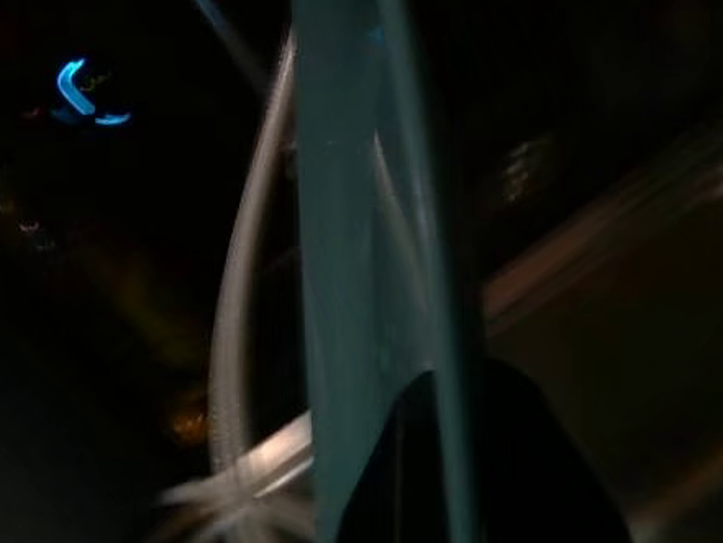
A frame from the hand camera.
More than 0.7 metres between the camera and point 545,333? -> Nope.
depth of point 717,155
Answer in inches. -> About 14.7 inches from the camera.
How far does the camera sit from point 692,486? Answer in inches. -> Looks like 16.3 inches.
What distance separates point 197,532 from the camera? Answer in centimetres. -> About 39.8 centimetres from the camera.
